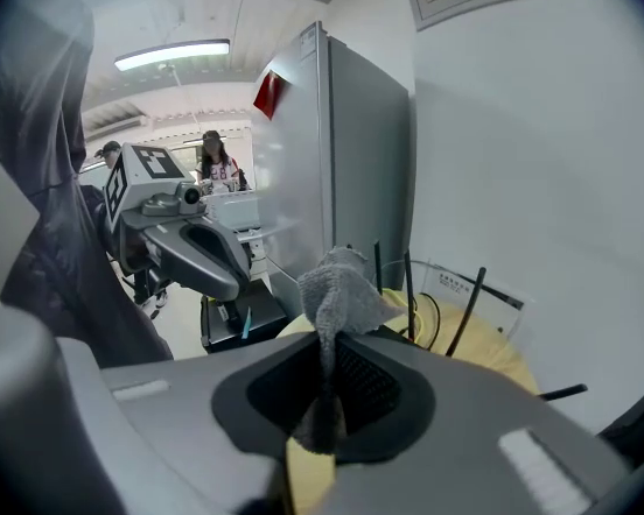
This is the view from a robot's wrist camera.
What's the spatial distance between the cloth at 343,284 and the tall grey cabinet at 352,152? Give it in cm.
49.8 cm
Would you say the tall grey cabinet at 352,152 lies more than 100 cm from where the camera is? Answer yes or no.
No
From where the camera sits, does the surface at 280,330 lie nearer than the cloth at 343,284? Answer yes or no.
No
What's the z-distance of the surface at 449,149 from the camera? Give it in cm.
37.6 cm
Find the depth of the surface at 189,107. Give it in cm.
251.9 cm
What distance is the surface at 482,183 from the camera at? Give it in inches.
13.1 in
